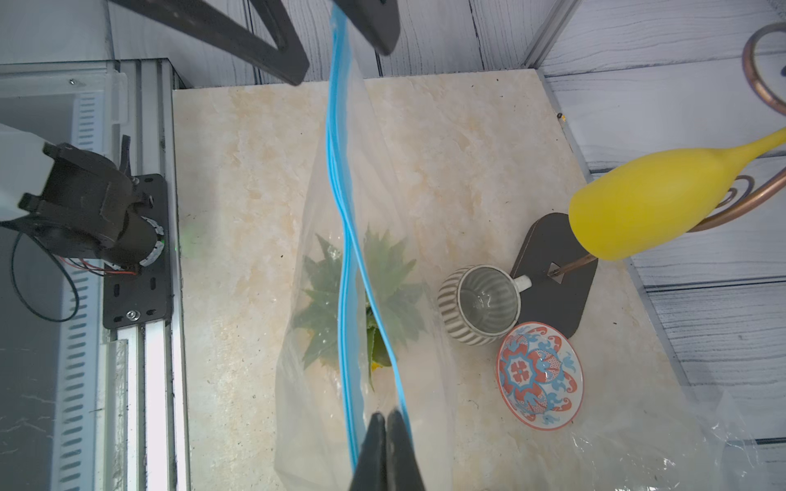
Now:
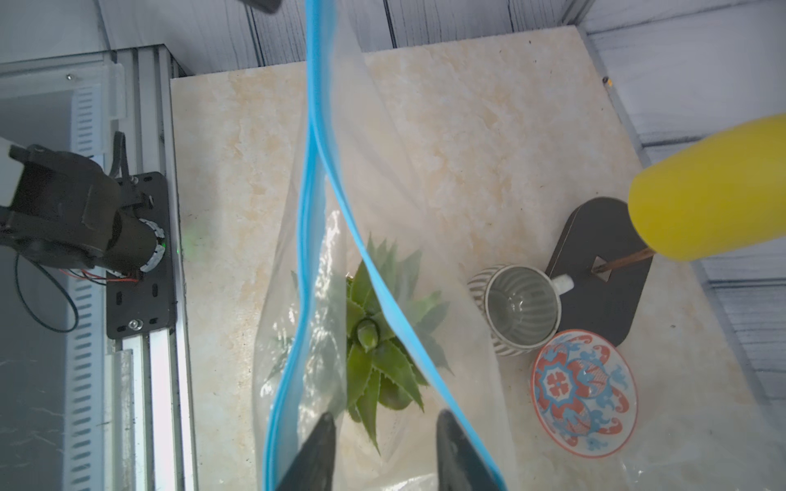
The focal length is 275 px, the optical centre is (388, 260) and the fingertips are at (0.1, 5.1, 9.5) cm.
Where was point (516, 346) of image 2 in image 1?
[483, 334]
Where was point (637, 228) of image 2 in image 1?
[574, 234]
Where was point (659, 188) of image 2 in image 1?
[588, 202]
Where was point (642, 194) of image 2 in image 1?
[579, 207]
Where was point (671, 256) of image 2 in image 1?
[604, 258]
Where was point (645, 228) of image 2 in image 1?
[579, 233]
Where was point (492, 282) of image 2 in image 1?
[463, 280]
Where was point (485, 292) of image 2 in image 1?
[457, 288]
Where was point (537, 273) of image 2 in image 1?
[501, 272]
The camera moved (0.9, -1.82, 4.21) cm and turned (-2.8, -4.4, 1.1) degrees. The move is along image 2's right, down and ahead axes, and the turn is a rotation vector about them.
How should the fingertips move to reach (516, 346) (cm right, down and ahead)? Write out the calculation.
Match in image 1: (483, 334)
Lens distortion: small
Corrected for the turn = (483, 334) rotated by (2.8, 4.4, -1.1) degrees = (507, 320)
Disparity in y = 320 − 346 = -26 px
Pixels from centre = 320 − 260 = 60 px
Depth = (focal length × move down − pixels from centre × move ahead) ÷ disparity = (275 × (-1.82) − 60 × 4.21) ÷ (-26) = (-500.5 − 252.6) ÷ (-26) = -753.1 ÷ (-26) = 29.0 cm
Right of the camera ≈ 13.5 cm
Down from the camera ≈ 8.4 cm
Offset = (right, down, depth) − fingertips = (13.5, 8.4, 29.0) − (0.1, 5.1, 9.5) = (13.4, 3.3, 19.5) cm
If I closed now, would that point be between the fingertips? no
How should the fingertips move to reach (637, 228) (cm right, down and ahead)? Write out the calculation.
Match in image 1: (574, 234)
Lens distortion: small
Corrected for the turn = (574, 234) rotated by (2.8, 4.4, -1.1) degrees = (607, 214)
Disparity in x = 607 − 637 = -30 px
Pixels from centre = 607 − 388 = 219 px
Depth = (focal length × move right − pixels from centre × move ahead) ÷ disparity = (275 × 0.9 − 219 × 4.21) ÷ (-30) = (247.5 − 921.99) ÷ (-30) = -674.49 ÷ (-30) = 22.5 cm
Right of the camera = (x − centre x) × depth ÷ focal length = (637 − 388) × 22.5 ÷ 275 = 20.4 cm
Down from the camera = (y − centre y) × depth ÷ focal length = (228 − 260) × 22.5 ÷ 275 = -2.6 cm
Offset = (right, down, depth) − fingertips = (20.4, -2.6, 22.5) − (0.1, 5.1, 9.5) = (20.3, -7.7, 13.0) cm
If I closed now, would that point be between the fingertips? no
